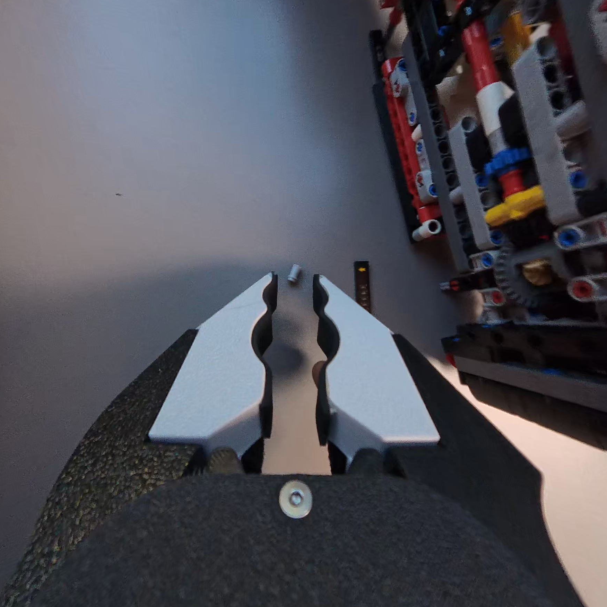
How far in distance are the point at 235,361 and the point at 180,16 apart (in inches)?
8.28

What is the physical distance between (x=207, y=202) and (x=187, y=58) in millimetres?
86

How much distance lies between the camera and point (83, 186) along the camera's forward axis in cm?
15.6

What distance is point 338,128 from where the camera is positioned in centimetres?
16.9

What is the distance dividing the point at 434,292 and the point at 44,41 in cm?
26.9

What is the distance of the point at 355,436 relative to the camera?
6.9cm

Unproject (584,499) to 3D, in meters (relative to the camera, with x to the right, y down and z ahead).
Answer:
(0.169, 0.117, 0.172)

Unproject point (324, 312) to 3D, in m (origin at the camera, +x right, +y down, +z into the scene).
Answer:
(0.008, 0.003, 0.105)

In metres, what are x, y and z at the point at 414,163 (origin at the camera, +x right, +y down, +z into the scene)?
(0.058, -0.074, 0.148)

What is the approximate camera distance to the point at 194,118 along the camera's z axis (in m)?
0.16

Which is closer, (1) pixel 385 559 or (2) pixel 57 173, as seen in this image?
(1) pixel 385 559

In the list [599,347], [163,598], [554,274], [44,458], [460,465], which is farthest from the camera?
[44,458]

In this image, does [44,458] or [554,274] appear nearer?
[554,274]

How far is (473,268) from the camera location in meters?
0.13

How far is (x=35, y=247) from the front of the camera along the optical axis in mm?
153

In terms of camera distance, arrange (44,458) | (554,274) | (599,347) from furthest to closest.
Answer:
(44,458)
(554,274)
(599,347)

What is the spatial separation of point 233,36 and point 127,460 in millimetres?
220

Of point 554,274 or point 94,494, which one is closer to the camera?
point 94,494

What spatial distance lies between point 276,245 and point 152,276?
0.07 meters

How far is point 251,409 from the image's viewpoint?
0.07 meters

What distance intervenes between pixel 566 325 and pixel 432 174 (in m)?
0.09

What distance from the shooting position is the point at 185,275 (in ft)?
0.52

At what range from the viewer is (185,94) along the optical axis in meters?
0.16
